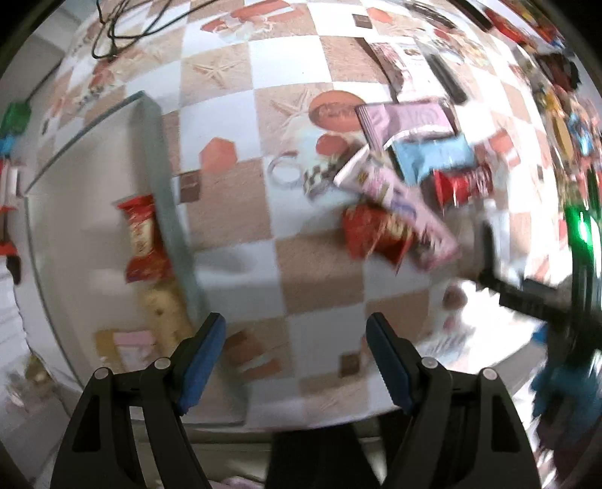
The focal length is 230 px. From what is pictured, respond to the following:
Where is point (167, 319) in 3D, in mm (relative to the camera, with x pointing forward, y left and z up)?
(179, 114, -56)

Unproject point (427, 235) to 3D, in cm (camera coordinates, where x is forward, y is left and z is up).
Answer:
(15.5, -10.0, 1.6)

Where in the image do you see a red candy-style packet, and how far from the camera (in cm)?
[140, 240], 16.7 cm

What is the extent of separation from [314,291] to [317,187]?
2.93 inches

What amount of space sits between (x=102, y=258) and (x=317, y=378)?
0.237m

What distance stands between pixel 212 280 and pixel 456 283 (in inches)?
7.90

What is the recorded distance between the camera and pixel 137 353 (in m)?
0.188

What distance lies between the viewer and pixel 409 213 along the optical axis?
15.3 centimetres

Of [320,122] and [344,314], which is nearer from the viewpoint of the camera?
[320,122]

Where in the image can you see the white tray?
(75, 196)

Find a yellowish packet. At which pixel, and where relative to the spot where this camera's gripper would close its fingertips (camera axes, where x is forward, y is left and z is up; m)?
(165, 316), offset (0.048, 0.116, -0.018)

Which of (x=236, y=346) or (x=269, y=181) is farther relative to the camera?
(x=236, y=346)

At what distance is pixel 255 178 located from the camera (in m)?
0.156

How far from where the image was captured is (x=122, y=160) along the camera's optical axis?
0.157 metres

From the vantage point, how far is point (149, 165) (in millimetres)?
155

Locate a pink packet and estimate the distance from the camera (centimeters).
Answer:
(134, 342), 18.6 centimeters

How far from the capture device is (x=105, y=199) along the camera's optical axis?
0.536ft

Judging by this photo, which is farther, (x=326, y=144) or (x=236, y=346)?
(x=236, y=346)

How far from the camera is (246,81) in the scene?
14.1cm

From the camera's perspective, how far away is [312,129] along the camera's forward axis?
0.146 m

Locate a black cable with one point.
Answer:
(112, 34)

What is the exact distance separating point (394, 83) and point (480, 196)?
0.387 ft
